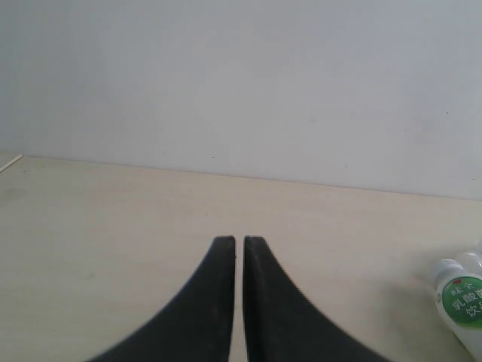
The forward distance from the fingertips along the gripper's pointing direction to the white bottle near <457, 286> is 21.2cm.
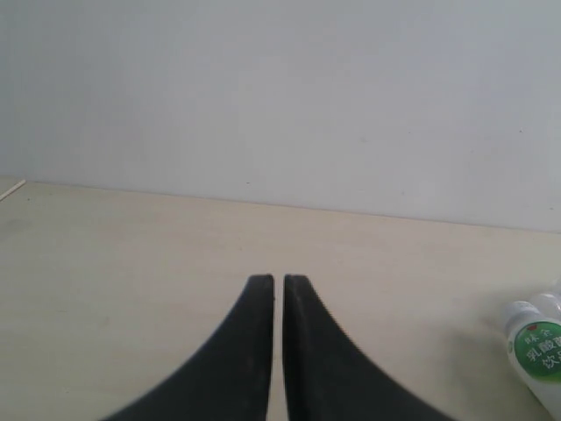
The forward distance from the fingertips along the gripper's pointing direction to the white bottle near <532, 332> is 21.3cm.
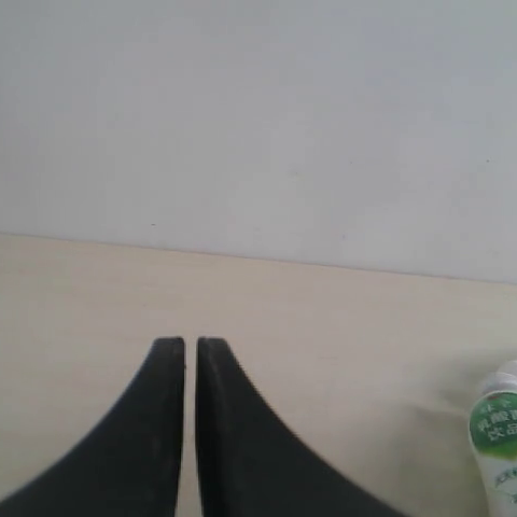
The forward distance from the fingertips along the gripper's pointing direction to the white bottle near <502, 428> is 19.7cm.
